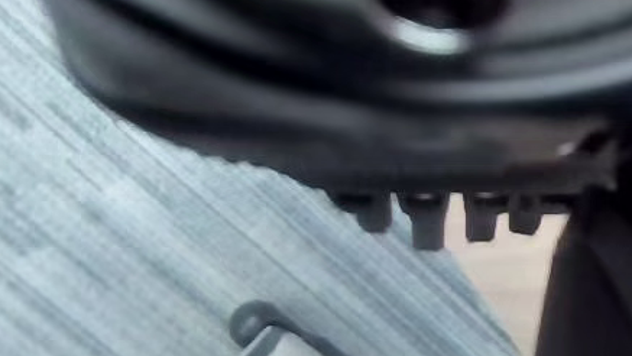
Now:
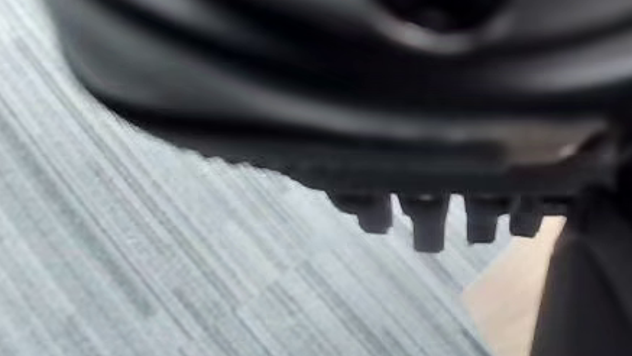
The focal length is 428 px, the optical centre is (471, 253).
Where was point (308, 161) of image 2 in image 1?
on the gripper
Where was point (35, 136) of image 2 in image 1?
out of view
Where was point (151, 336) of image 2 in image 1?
[33, 149]
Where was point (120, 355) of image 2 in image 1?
[7, 167]
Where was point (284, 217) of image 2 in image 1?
hidden
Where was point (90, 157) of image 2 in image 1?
out of view
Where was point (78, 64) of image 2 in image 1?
on the gripper
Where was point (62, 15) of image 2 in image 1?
on the gripper
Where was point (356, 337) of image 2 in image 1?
hidden
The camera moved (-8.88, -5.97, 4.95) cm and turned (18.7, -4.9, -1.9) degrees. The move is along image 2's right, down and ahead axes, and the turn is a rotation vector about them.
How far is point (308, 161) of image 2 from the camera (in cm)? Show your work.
Same point in image 1: it moves with the camera, so can't triangulate
Depth: about 5.7 cm
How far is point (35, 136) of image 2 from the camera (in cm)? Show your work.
Same point in image 1: out of view, so can't triangulate
Depth: about 50.7 cm
